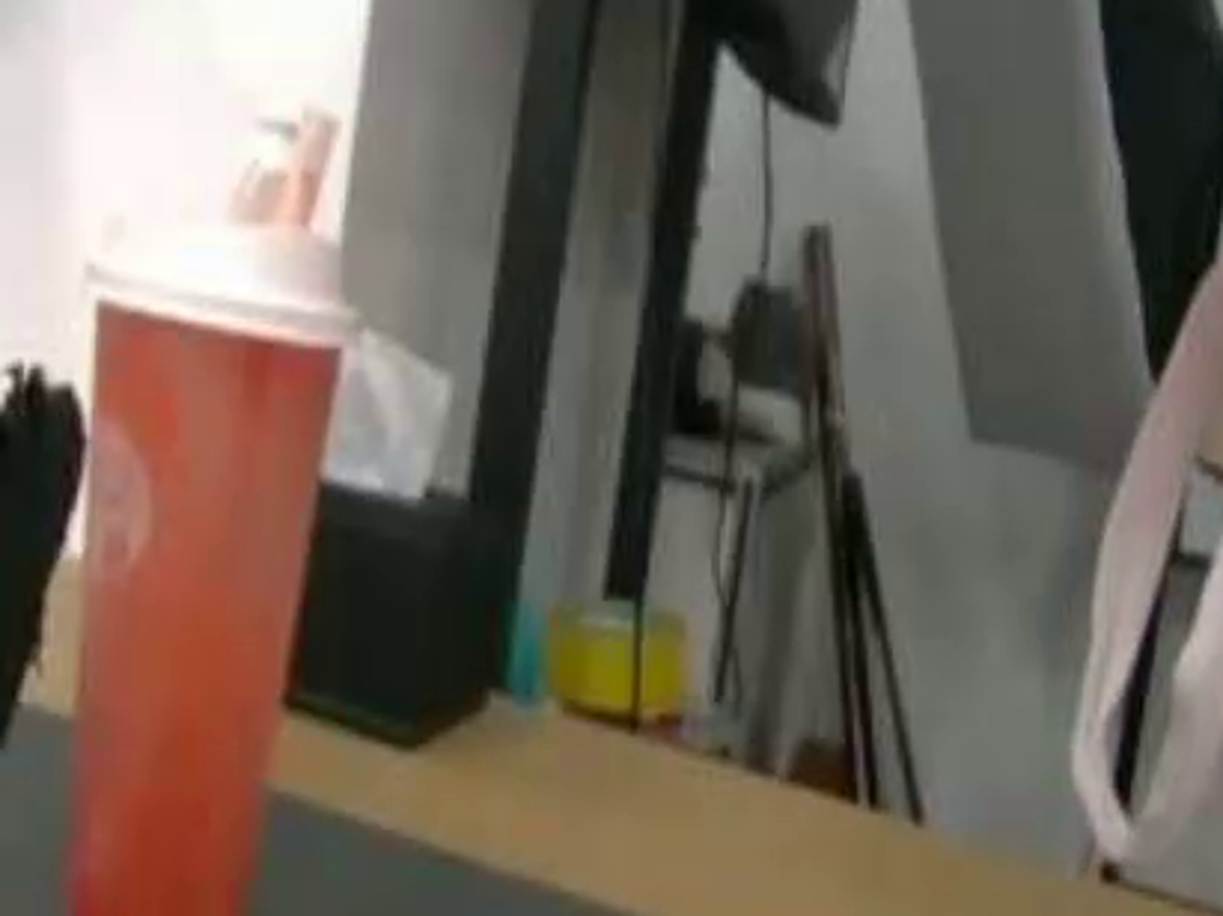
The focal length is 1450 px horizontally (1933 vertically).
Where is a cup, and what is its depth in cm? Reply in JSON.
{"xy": [227, 325], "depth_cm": 42.5}
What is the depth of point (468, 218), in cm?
113.2
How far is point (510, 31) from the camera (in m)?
1.154
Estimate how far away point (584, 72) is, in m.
1.057
